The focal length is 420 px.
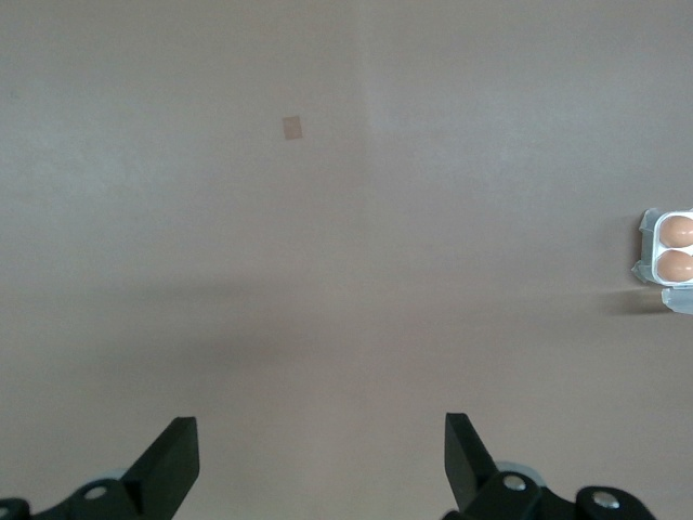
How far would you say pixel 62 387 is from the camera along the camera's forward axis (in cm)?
61.7

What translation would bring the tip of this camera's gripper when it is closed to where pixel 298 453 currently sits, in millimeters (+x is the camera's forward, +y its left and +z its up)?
(468, 68, -223)

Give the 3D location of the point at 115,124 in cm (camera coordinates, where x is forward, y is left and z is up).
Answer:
(55.8, 31.5, 18.9)

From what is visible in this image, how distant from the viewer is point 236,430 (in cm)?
62.6

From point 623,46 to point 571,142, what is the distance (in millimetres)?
134

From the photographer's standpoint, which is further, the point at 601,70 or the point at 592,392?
the point at 592,392

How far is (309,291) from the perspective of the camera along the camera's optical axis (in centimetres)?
59.3

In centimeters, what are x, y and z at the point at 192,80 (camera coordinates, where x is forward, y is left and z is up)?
(54.9, 20.8, 24.2)

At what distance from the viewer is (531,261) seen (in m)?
0.58

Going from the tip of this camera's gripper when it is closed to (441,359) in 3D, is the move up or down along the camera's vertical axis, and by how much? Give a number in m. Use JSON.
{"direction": "down", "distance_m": 0.074}

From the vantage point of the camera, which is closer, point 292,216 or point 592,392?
point 292,216

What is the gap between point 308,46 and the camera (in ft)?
1.78

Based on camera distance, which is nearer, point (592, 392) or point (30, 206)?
point (30, 206)

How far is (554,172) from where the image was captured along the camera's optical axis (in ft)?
1.85

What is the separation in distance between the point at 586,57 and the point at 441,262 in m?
0.33

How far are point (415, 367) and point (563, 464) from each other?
0.28 metres

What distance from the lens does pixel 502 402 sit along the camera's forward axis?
618 millimetres

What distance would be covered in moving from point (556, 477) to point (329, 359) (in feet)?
1.29

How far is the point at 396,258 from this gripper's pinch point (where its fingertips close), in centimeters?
43.3

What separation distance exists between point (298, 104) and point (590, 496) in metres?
0.54

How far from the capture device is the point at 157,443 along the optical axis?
137 mm

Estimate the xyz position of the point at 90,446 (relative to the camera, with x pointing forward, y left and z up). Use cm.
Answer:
(63.1, 39.4, -27.7)

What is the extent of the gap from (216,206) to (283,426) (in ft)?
1.10

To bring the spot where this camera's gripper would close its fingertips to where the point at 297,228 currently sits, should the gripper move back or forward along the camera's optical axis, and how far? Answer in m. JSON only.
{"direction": "forward", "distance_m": 0.414}

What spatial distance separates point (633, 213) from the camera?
57.4 centimetres
